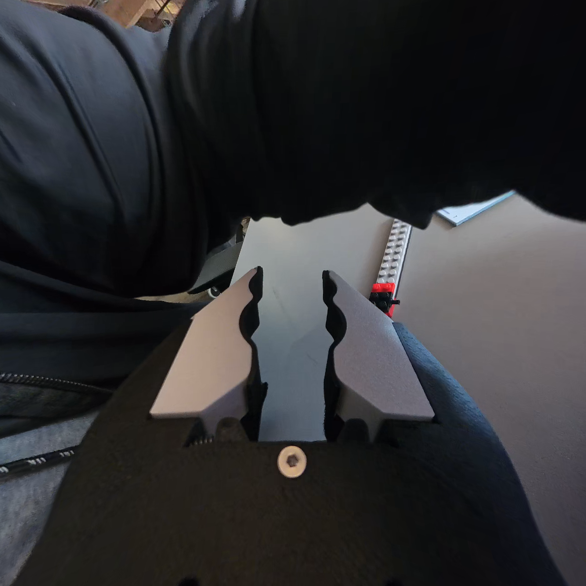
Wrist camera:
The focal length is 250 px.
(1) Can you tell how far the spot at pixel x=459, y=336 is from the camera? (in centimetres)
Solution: It's roughly 14.6 centimetres from the lens.
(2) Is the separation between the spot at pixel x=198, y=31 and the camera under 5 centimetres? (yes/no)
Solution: No.
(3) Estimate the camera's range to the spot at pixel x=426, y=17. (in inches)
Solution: 2.4 inches or so.
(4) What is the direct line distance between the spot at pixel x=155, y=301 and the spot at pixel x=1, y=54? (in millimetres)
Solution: Approximately 161 millimetres.
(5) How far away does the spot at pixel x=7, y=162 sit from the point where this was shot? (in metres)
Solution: It's about 0.110 metres away.
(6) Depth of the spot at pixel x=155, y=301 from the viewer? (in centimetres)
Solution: Roughly 22.2 centimetres.
